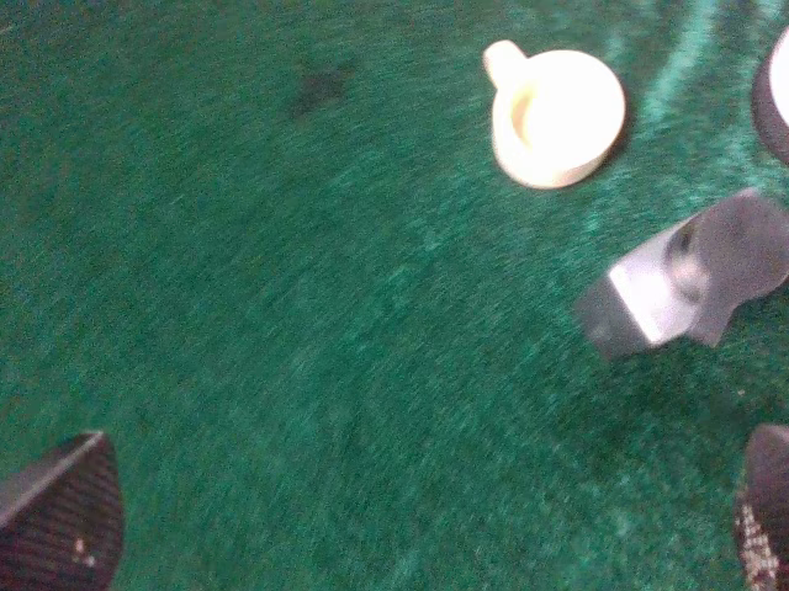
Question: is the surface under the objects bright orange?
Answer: no, it's green.

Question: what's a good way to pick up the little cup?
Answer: gently, by its handle or rim

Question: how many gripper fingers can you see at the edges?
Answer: there are two gripper fingers in view.

